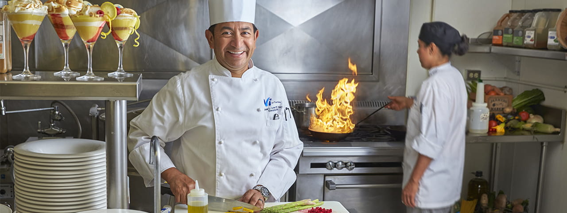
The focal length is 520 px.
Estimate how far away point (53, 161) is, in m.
1.322
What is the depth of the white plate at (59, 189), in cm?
133.6
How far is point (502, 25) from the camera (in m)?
3.307
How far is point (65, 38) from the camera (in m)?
1.388
